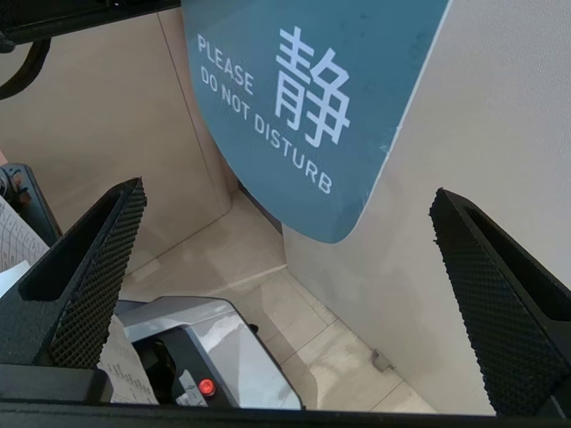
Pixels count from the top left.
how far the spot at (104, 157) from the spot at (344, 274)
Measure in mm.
556
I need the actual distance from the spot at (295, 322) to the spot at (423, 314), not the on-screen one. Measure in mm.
355
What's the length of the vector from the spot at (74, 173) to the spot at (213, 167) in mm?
350
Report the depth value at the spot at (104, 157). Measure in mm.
793
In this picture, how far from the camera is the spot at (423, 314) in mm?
633
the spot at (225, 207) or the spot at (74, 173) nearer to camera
spot at (74, 173)
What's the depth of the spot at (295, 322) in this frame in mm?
912
